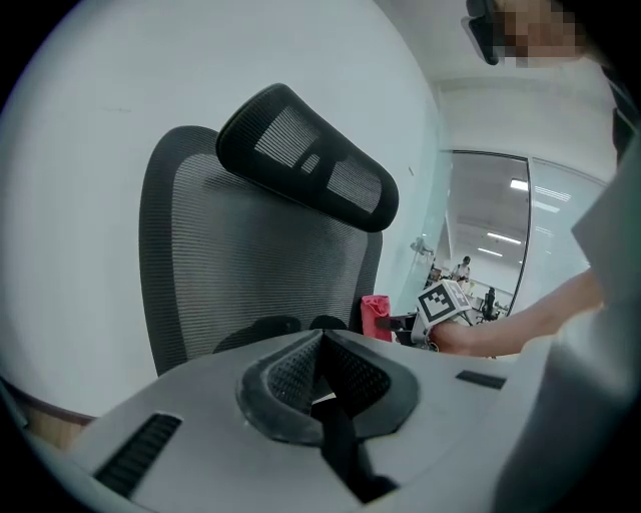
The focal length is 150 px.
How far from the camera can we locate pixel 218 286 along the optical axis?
7.43 inches

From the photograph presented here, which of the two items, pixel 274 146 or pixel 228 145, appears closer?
pixel 228 145

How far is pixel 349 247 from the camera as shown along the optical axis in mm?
361

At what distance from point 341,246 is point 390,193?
0.166 metres

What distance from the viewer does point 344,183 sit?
272 millimetres

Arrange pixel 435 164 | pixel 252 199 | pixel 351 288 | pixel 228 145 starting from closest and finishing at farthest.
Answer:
pixel 228 145 < pixel 252 199 < pixel 351 288 < pixel 435 164

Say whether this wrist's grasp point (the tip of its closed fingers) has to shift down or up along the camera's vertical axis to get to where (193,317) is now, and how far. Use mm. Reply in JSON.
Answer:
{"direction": "down", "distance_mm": 31}

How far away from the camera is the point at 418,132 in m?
0.714

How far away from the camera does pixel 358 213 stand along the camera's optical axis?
1.027 feet

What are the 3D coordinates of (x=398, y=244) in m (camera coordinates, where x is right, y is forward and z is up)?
(0.450, 0.830, 0.064)

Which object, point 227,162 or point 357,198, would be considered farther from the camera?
point 357,198

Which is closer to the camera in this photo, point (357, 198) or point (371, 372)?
point (371, 372)

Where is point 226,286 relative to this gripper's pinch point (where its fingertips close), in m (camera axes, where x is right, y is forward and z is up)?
(-0.145, 0.086, 0.010)

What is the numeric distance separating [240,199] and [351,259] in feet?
0.886

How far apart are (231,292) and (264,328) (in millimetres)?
81

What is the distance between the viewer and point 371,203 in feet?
1.022

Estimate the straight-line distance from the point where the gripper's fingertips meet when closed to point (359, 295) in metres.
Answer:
0.296

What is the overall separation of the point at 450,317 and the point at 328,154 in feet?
1.124

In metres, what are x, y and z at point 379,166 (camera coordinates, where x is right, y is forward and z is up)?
(0.134, 0.310, 0.208)

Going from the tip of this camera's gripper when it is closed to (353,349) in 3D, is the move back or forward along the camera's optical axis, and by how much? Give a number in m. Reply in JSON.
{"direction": "back", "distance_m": 0.032}

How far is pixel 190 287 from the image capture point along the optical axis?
16.4 centimetres

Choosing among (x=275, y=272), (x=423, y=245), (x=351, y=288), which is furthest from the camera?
(x=423, y=245)

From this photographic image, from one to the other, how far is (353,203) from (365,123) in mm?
413

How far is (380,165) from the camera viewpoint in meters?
0.312

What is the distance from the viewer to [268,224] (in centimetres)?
23.6

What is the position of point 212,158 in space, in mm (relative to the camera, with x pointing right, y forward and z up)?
(-164, 176, 147)

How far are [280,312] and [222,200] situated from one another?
198 millimetres
